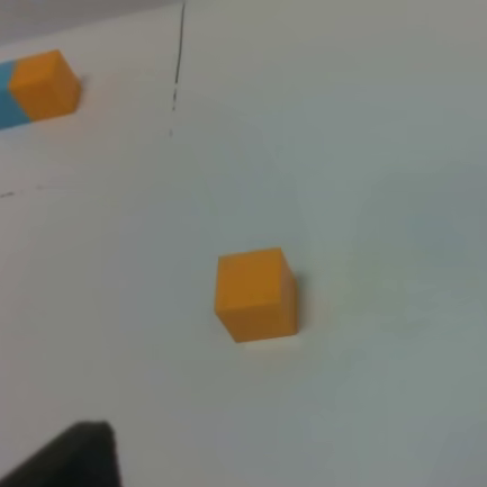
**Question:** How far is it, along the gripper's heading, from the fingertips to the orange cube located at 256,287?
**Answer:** 22.0 cm

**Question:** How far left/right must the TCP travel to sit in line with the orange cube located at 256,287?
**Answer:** 3.7 cm to the left

